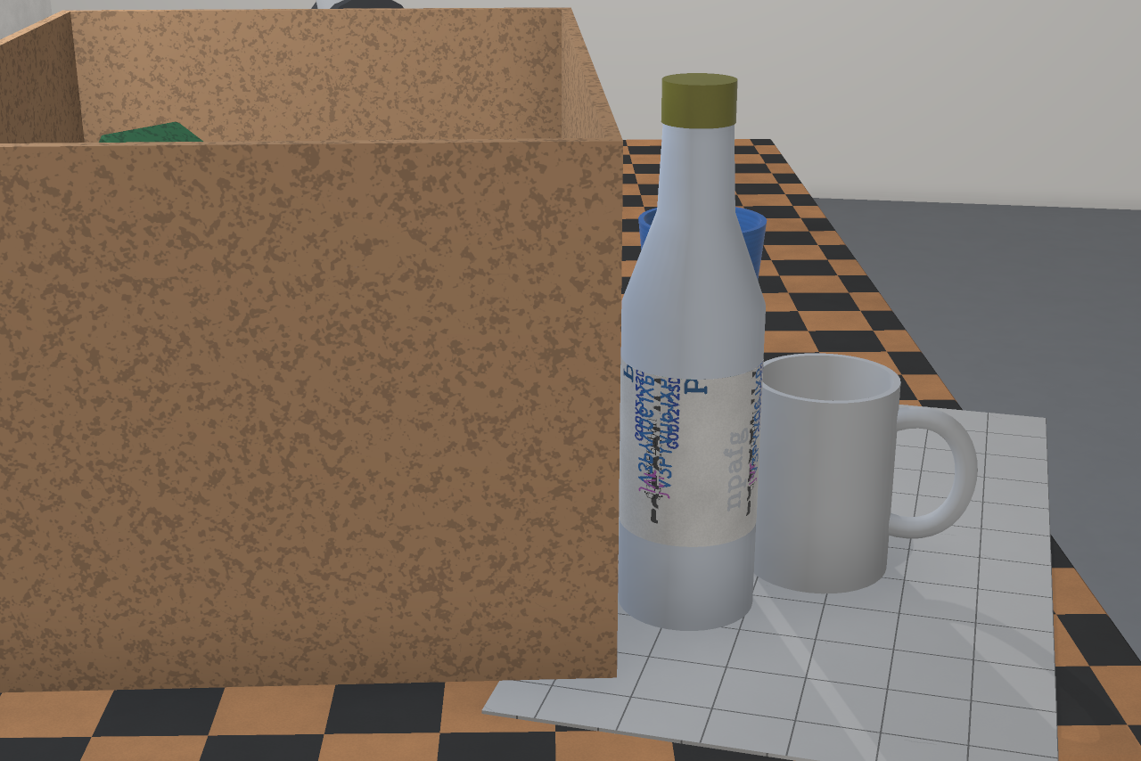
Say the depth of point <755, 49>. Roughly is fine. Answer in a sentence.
Point <755, 49> lies at roughly 3998 mm from the camera.
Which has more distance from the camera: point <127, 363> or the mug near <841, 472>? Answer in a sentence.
Of the two, the mug near <841, 472> and point <127, 363>, the farther is the mug near <841, 472>.
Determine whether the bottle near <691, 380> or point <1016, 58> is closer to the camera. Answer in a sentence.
Between the bottle near <691, 380> and point <1016, 58>, the lens is nearest to the bottle near <691, 380>.
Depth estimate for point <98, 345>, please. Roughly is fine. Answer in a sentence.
Point <98, 345> has a depth from the camera of 578 mm.
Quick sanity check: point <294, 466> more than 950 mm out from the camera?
No
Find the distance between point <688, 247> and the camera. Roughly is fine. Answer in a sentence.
The image puts point <688, 247> at a depth of 625 mm.
